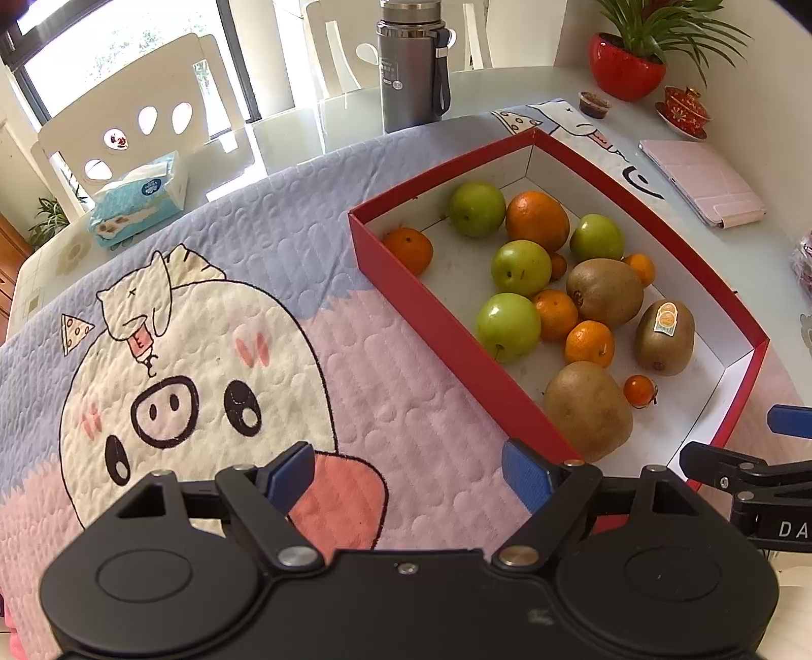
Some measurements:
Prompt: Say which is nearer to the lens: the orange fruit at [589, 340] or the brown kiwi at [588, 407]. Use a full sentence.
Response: When the orange fruit at [589, 340] and the brown kiwi at [588, 407] are compared by distance to the camera, the closer is the brown kiwi.

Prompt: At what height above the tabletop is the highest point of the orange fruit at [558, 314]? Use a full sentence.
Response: Measured up from the tabletop, the highest point of the orange fruit at [558, 314] is at 2.7 cm.

